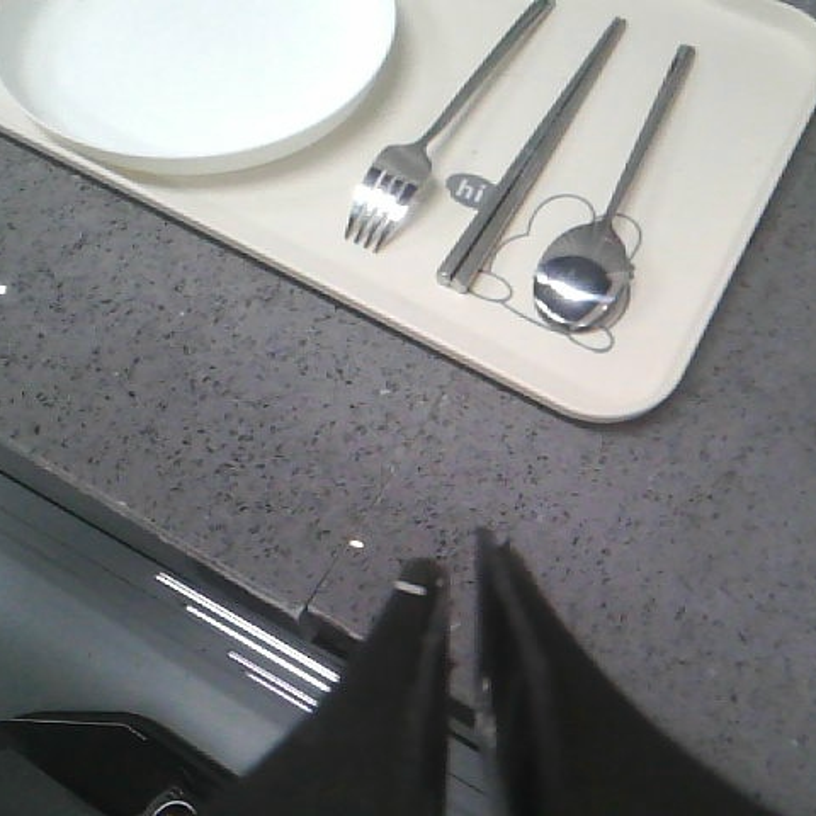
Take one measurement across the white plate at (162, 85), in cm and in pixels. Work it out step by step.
Actual span ~ 15.9 cm
Edge pixels: (5, 86), (368, 86)
Span in pixels = 368 - 5 = 363 px
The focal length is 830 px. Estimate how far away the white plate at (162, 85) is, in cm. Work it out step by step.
Depth = focal length * actual span / span in pixels = 830 * 15.9 / 363 = 36.4 cm
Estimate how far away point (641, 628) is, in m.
0.286
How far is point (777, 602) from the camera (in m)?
0.293
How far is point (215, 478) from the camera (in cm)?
30.4
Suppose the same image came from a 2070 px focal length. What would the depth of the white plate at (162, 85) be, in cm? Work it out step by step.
Depth = focal length * actual span / span in pixels = 2070 * 15.9 / 363 = 90.7 cm
